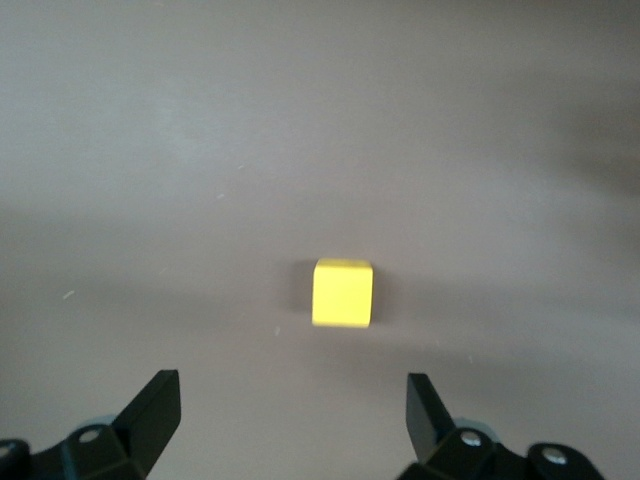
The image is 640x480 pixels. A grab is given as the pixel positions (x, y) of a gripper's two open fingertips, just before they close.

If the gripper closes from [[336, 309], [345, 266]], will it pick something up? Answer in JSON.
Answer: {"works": false, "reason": "too_narrow"}

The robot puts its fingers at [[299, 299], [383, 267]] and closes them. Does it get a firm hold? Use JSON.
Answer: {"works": true}

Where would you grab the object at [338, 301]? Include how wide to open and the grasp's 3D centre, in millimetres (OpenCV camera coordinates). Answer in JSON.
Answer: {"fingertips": [[304, 287], [380, 289]], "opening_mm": 71, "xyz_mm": [18, 44, 364]}

